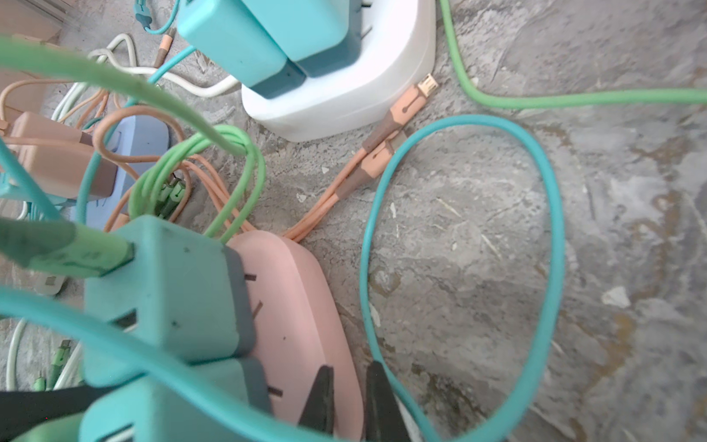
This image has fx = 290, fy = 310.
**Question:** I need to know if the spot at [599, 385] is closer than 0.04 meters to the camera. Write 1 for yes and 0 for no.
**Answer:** 0

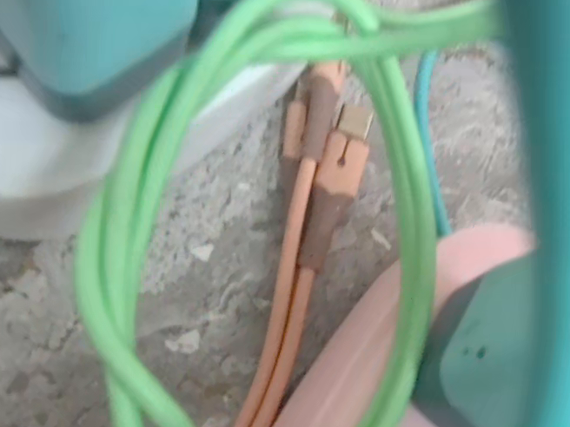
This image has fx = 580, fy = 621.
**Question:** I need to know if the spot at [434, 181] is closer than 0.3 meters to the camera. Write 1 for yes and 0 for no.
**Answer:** 1

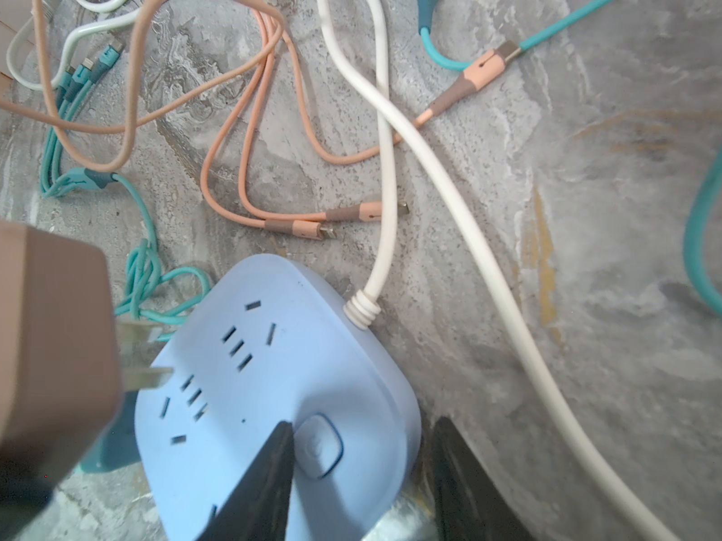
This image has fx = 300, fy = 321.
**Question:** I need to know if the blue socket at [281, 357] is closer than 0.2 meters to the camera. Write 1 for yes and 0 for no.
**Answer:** 1

